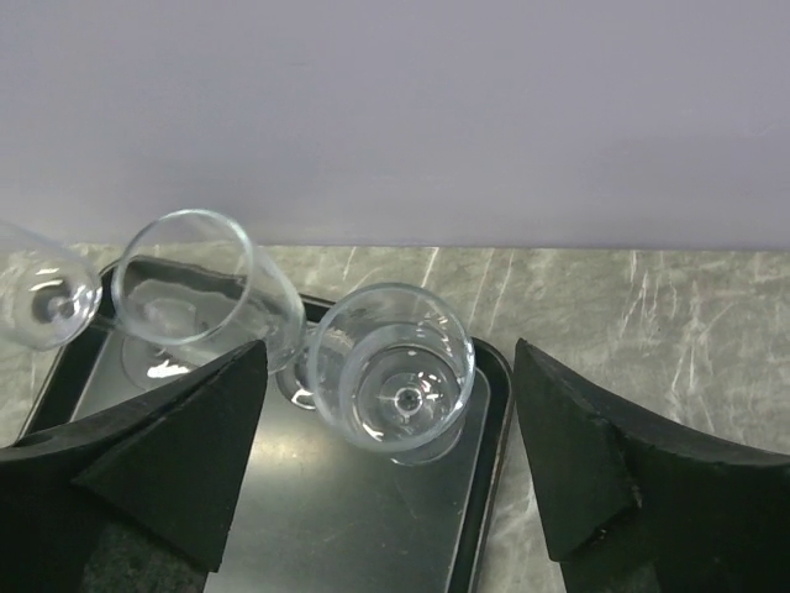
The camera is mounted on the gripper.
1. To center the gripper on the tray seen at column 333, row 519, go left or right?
In the photo, the tray seen at column 333, row 519 is found to the left of the gripper.
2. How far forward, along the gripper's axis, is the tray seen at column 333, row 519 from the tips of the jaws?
Along the gripper's pointing direction, the tray seen at column 333, row 519 lies ahead of the fingertips by 1.6cm.
